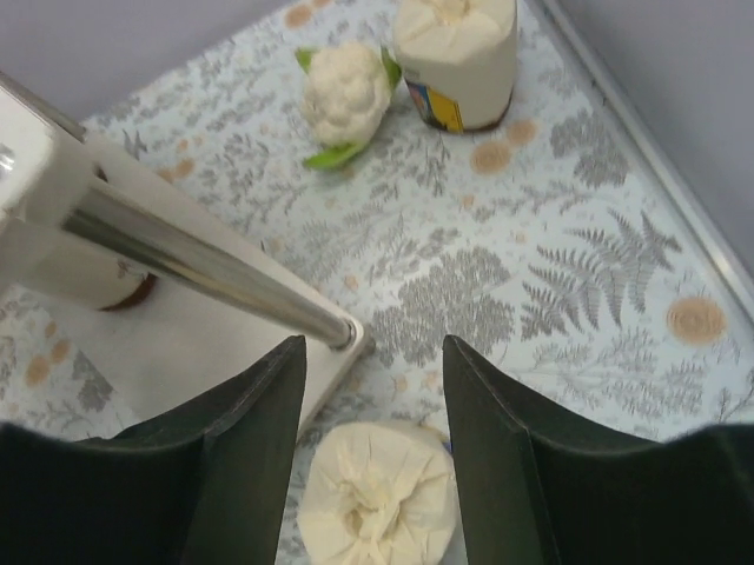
Query: How far are the gripper fingertips from the cauliflower?
Result: approximately 37.5cm
